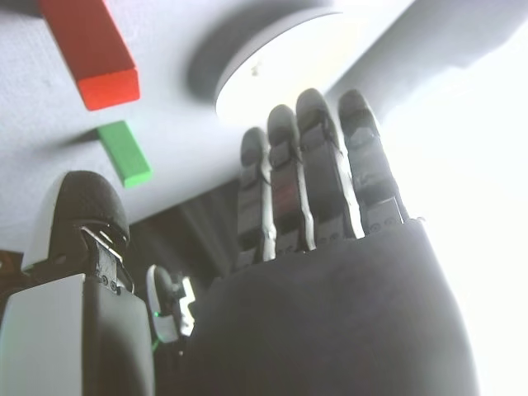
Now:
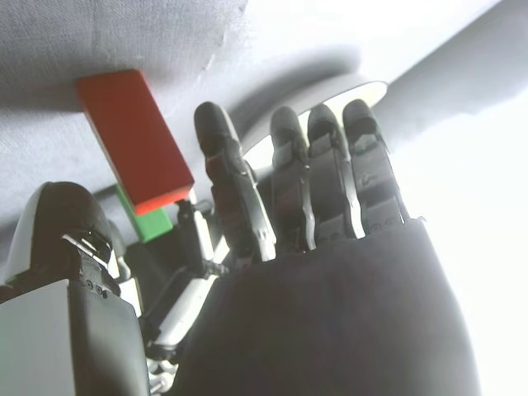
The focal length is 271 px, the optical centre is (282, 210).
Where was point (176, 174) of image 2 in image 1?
[118, 60]
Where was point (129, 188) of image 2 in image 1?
[73, 67]
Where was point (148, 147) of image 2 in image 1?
[92, 34]
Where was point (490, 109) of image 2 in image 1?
[479, 58]
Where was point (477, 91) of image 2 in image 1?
[465, 40]
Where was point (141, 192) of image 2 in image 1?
[84, 72]
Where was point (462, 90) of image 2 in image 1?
[450, 41]
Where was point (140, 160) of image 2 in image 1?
[84, 45]
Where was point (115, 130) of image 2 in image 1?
[61, 18]
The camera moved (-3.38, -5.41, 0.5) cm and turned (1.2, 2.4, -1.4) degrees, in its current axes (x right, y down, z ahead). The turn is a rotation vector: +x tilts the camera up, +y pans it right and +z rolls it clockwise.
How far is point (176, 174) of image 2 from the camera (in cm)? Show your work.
Match in image 1: (118, 60)
Lens distortion: small
Corrected for the turn = (118, 60) rotated by (-1.2, -2.4, 1.4) degrees = (108, 59)
Shift in y = 59 − 174 = -115 px
Pixels from centre = 59 − 210 = -151 px
Depth = (focal length × move down − pixels from centre × move ahead) ÷ shift = (271 × (-5.41) − (-151) × 0.5) ÷ (-115) = (-1466.11 − (-75.5)) ÷ (-115) = -1390.61 ÷ (-115) = 12.1 cm
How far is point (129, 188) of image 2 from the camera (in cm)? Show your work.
Match in image 1: (73, 67)
Lens distortion: small
Corrected for the turn = (73, 67) rotated by (-1.2, -2.4, 1.4) degrees = (60, 64)
Shift in y = 64 − 188 = -124 px
Pixels from centre = 64 − 210 = -146 px
Depth = (focal length × move down − pixels from centre × move ahead) ÷ shift = (271 × (-5.41) − (-146) × 0.5) ÷ (-124) = (-1466.11 − (-73)) ÷ (-124) = -1393.11 ÷ (-124) = 11.2 cm
